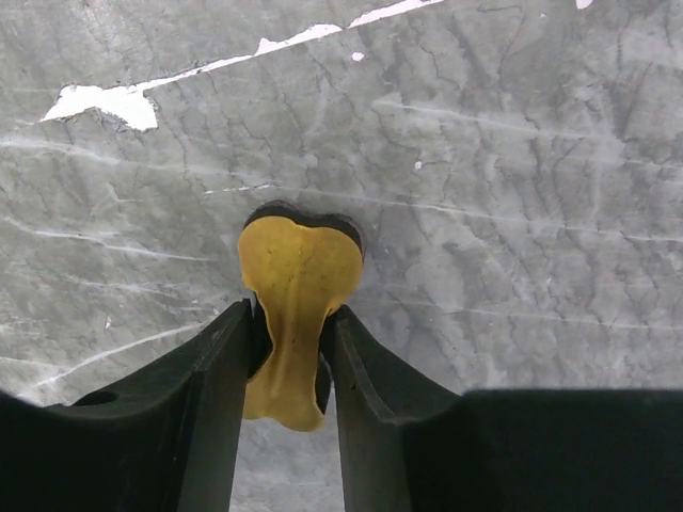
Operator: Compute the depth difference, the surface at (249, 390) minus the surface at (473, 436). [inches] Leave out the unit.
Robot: 4.2
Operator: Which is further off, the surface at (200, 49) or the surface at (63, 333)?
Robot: surface at (63, 333)
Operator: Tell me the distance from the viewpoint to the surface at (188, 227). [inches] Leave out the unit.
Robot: 5.7
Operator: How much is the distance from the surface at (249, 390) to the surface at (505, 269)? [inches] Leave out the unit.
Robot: 3.7
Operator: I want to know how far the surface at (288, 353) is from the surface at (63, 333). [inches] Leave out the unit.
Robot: 3.4
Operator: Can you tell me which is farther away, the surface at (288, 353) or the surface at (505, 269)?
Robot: surface at (505, 269)
